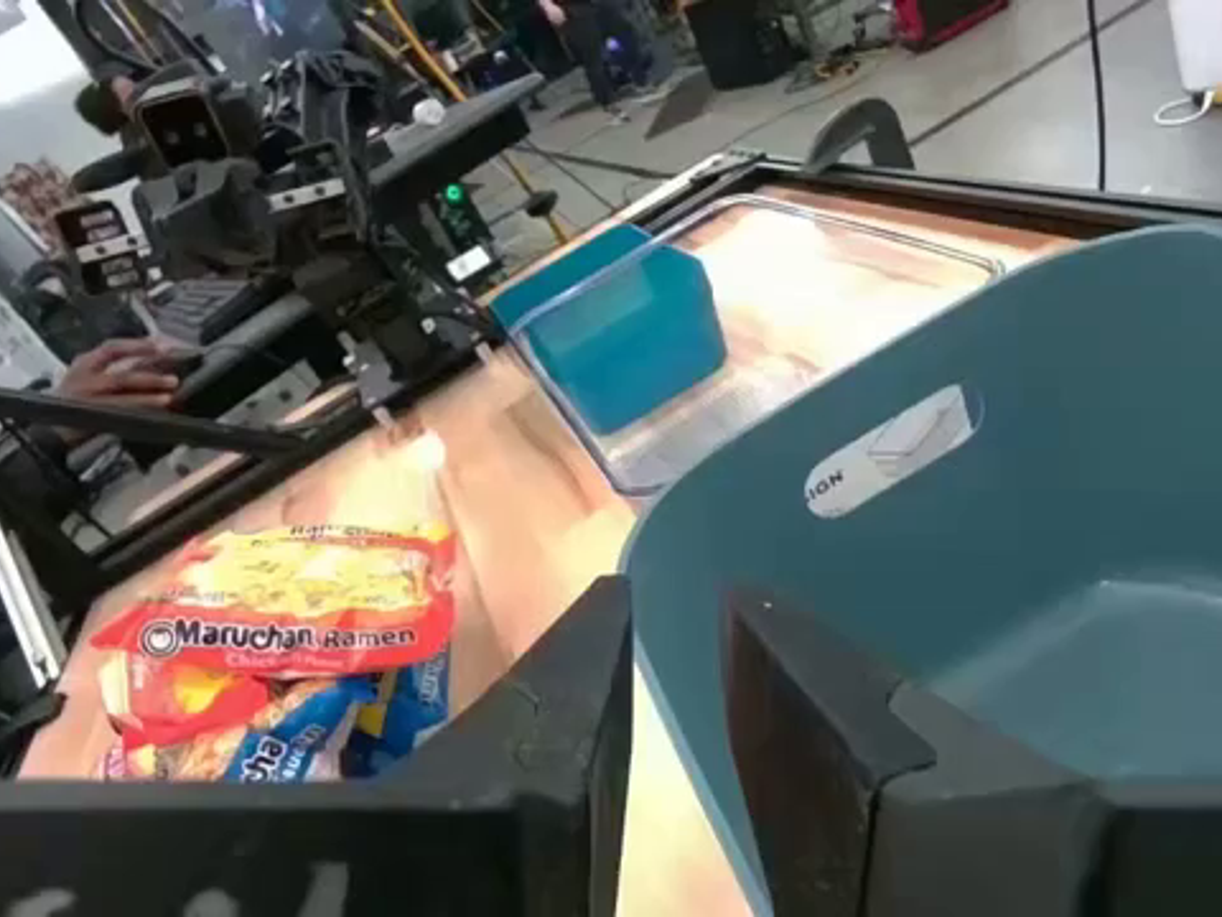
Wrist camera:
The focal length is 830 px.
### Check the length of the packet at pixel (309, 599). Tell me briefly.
A ruler laid along the packet at pixel (309, 599) would read about 12.3 cm.

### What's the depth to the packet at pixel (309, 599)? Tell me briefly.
From the lens, the packet at pixel (309, 599) is about 32.3 cm away.

